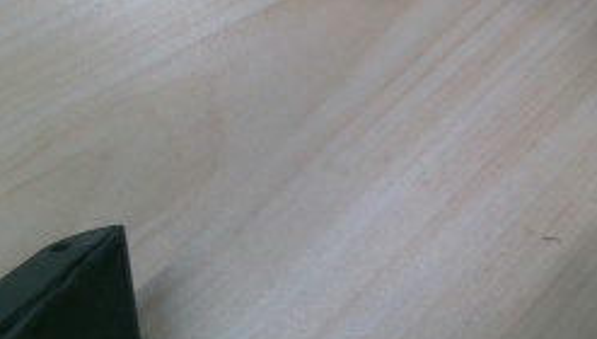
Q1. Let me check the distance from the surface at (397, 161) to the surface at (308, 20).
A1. 1.8 inches

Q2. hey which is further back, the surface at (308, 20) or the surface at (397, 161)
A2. the surface at (308, 20)

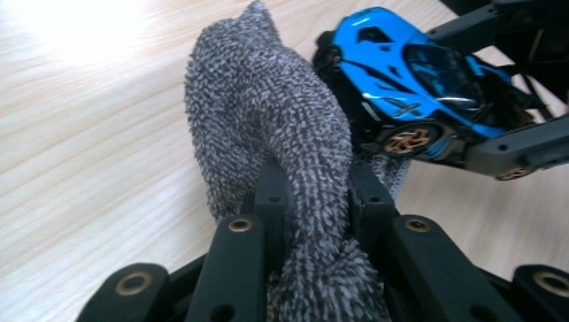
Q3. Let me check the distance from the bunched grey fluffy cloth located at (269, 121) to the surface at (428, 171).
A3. 8.0 inches

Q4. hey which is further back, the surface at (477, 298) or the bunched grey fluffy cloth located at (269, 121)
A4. the bunched grey fluffy cloth located at (269, 121)

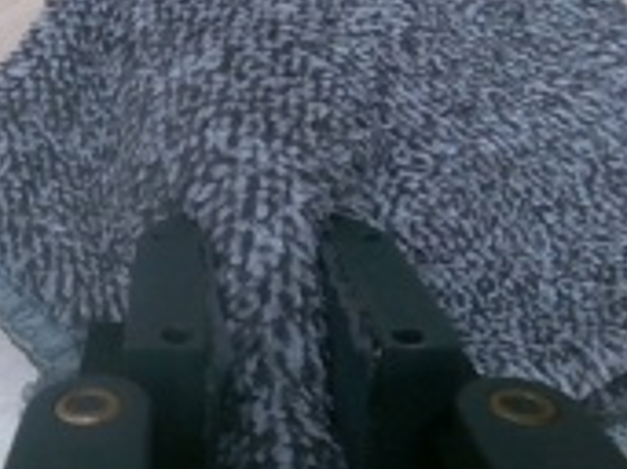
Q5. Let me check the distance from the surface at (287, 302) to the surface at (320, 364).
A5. 0.3 inches

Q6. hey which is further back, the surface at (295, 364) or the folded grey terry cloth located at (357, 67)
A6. the folded grey terry cloth located at (357, 67)

